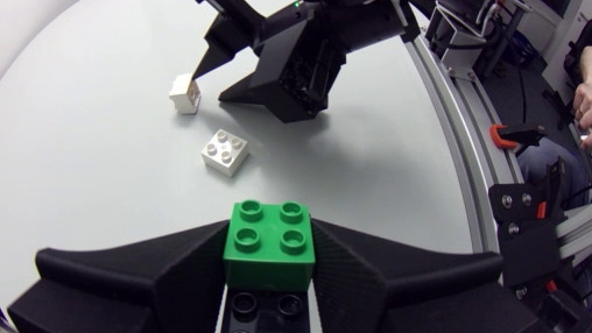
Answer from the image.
(1) Which is closer: the surface at (x=338, y=137), the black brick seen at (x=262, y=328)?
Solution: black brick seen at (x=262, y=328)
(2) distance camera the green brick seen at (x=269, y=242)
(Unit: cm) Round it. Just the number.
Solution: 9
(3) how far the black brick seen at (x=262, y=328) from the green brick seen at (x=269, y=242)
(Unit: cm) Round it. Just the number.
Solution: 3
